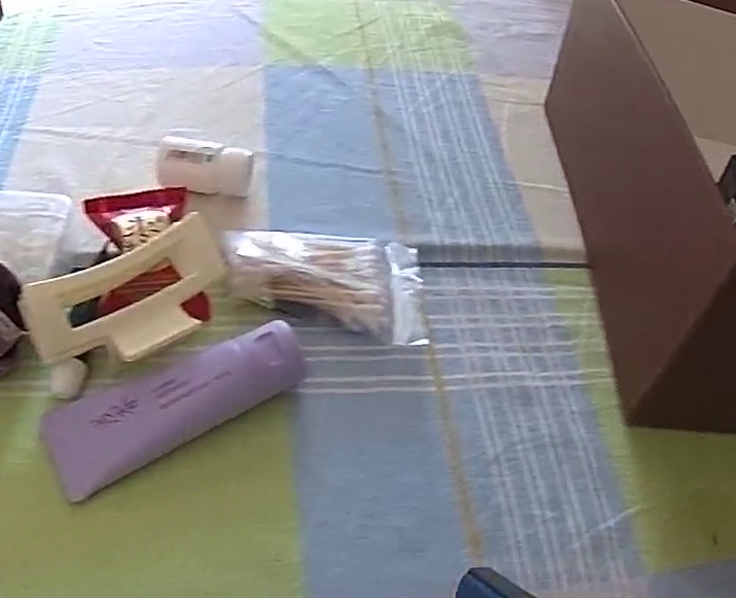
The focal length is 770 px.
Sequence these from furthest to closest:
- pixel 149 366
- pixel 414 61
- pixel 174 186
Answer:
pixel 414 61 → pixel 174 186 → pixel 149 366

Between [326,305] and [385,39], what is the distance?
0.258 metres

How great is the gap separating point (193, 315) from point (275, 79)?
0.198 meters

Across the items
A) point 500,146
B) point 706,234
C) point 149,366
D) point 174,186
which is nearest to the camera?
point 706,234

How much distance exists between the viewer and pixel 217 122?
1.433ft

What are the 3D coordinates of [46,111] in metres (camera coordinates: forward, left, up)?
(0.425, 0.188, 0.117)

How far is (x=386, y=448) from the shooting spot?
31.6cm

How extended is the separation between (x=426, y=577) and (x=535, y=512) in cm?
5.7

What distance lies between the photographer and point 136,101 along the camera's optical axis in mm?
441

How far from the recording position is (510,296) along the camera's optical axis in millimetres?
386

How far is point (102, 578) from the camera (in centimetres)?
25.7

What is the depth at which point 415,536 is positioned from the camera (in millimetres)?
291

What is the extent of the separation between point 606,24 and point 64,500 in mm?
352

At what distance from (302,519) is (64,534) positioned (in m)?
0.093

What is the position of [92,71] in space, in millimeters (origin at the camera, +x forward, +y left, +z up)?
(456, 170, 150)

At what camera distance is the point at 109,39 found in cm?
48.3

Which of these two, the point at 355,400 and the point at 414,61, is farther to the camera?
the point at 414,61

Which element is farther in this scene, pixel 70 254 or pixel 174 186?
pixel 174 186

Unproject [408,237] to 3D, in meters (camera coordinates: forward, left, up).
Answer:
(0.398, -0.021, 0.032)

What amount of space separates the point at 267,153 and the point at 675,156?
0.727 ft

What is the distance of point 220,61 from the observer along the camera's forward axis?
47.9 cm

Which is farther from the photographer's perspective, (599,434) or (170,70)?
(170,70)

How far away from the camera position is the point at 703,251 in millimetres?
283
